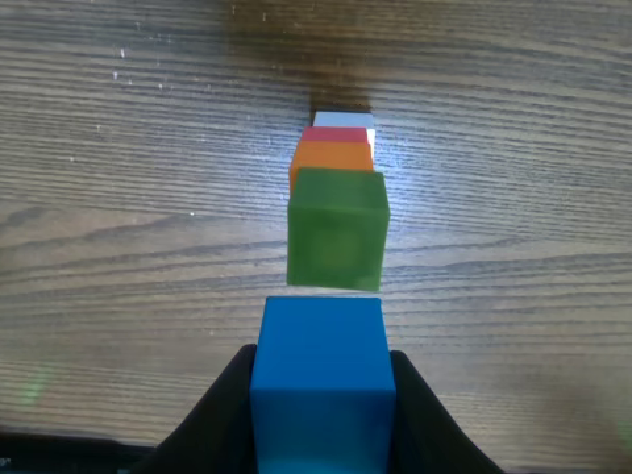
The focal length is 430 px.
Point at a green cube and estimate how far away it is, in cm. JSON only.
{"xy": [339, 208], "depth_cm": 11.2}
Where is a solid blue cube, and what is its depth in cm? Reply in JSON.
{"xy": [324, 387], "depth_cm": 7.5}
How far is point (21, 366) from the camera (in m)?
0.29
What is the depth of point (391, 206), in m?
0.22
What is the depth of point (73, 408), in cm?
31.3
